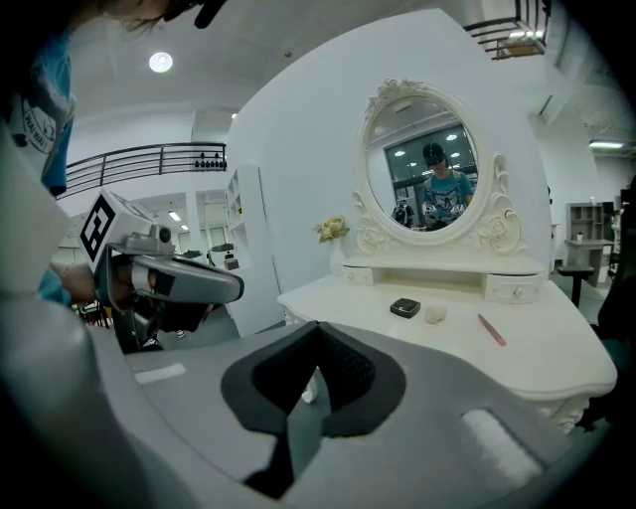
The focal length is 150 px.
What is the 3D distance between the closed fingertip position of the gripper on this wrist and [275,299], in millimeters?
1744

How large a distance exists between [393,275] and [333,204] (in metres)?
0.503

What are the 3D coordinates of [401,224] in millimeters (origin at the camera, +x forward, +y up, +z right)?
(587, 110, 360)

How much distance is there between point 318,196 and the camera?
923mm

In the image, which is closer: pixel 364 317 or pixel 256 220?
pixel 364 317

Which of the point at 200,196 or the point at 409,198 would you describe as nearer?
the point at 409,198

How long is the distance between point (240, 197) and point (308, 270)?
3.539 feet

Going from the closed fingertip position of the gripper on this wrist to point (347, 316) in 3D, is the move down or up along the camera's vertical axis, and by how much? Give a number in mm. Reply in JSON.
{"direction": "down", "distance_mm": 137}

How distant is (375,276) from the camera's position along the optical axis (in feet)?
1.902

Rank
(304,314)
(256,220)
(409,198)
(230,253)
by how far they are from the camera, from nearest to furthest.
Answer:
(304,314) < (409,198) < (256,220) < (230,253)

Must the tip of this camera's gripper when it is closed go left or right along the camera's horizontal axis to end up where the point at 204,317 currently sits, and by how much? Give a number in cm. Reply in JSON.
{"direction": "left", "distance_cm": 11.9}

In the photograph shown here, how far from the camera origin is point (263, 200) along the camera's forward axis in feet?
5.224

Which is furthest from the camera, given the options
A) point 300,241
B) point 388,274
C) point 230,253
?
point 230,253

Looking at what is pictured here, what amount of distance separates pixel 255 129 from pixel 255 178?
26.83 inches

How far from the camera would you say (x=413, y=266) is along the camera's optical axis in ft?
1.493

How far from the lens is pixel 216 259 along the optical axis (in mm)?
2381

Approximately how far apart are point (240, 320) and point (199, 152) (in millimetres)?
4172

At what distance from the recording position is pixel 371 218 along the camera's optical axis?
0.656 meters

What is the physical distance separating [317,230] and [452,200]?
2.084 feet

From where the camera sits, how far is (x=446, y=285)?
42.2 cm

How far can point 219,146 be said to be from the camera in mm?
3083

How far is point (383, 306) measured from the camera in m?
0.413

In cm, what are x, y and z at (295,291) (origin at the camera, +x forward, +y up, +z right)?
(66.2, -19.0, -10.0)

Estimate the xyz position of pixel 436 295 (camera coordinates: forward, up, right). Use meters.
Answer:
(0.388, -0.145, 0.374)

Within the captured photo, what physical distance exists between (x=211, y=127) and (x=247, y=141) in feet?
7.770

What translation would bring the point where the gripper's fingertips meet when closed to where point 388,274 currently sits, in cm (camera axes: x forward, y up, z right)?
(52.1, -5.9, 32.1)

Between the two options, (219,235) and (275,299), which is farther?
(219,235)
